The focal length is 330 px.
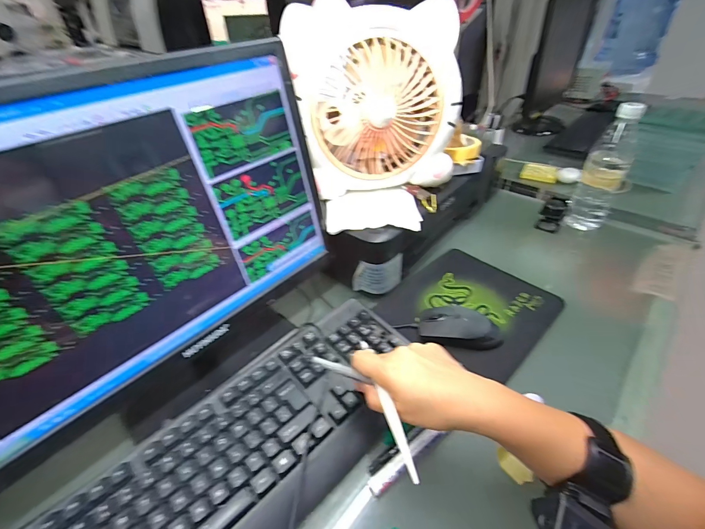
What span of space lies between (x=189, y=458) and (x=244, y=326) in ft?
0.63

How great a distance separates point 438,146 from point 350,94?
0.506ft

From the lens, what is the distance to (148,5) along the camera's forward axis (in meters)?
1.76

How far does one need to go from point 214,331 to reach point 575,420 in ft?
1.25

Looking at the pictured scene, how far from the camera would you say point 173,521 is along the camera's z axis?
29.1cm

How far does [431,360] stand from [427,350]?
0.02m

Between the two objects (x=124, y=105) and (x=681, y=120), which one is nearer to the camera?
(x=124, y=105)

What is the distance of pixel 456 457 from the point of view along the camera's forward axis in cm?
40.6

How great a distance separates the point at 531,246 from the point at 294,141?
547 mm

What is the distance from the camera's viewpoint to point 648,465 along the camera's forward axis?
0.26 meters

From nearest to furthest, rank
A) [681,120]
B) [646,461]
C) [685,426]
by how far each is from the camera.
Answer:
[646,461] → [685,426] → [681,120]

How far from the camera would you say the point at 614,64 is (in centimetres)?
130.5

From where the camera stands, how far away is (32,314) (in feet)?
0.91

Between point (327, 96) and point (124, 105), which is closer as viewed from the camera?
point (124, 105)

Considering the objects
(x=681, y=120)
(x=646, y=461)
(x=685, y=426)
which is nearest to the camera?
(x=646, y=461)

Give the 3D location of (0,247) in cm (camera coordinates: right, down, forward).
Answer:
(-27.0, -1.3, 25.4)

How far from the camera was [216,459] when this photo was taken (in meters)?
0.33

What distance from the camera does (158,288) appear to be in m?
0.34

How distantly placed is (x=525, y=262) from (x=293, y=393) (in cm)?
57.6

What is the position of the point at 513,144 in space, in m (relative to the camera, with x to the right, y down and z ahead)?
(0.568, -0.421, 1.165)

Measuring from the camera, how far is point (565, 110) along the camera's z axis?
3.538 ft

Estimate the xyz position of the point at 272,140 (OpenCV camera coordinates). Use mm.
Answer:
(-95, -146, 390)
